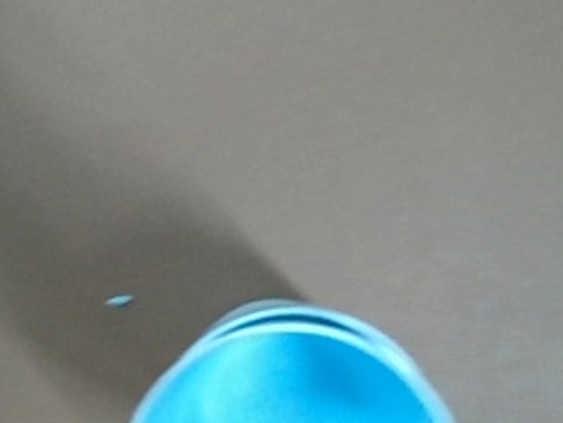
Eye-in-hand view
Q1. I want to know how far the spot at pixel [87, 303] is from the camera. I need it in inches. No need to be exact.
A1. It's about 12 inches away.

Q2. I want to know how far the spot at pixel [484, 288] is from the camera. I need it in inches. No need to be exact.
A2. It's about 12 inches away.

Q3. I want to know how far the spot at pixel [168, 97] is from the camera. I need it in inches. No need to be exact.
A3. It's about 12 inches away.

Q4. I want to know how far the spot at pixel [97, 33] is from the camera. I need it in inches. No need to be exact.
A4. It's about 11 inches away.

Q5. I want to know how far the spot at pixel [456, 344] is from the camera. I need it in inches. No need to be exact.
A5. It's about 12 inches away.

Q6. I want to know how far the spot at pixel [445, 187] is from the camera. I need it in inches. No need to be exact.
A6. It's about 12 inches away.

